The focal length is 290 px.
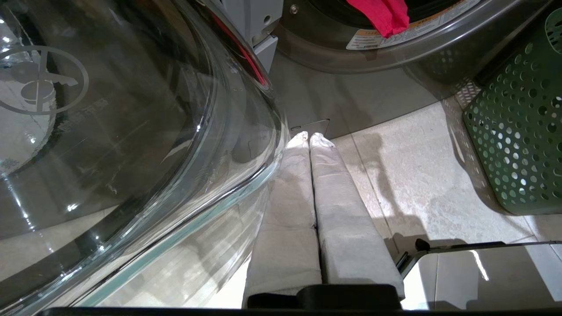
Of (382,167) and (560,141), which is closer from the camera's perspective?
(560,141)

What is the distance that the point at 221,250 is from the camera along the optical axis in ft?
2.37

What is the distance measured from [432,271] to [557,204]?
34.4 cm

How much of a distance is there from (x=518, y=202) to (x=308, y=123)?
1.739 ft

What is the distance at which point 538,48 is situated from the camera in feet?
1.79

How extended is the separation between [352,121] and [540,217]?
542 millimetres

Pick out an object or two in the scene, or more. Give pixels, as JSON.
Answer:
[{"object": "open glass door", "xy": [131, 132]}]

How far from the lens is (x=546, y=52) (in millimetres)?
529

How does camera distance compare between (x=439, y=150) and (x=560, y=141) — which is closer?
(x=560, y=141)

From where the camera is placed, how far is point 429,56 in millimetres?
533

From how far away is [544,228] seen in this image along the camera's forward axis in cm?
70.6

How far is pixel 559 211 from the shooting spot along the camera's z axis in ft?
1.91

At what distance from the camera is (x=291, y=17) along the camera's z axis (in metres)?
0.40

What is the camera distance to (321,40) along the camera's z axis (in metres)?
0.45

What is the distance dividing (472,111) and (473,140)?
0.08 meters

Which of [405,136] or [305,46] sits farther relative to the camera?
[405,136]

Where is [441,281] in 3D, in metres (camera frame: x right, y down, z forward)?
(0.255, 0.190, 0.446)

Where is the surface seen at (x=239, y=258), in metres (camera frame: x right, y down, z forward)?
(-0.101, 0.244, 0.721)
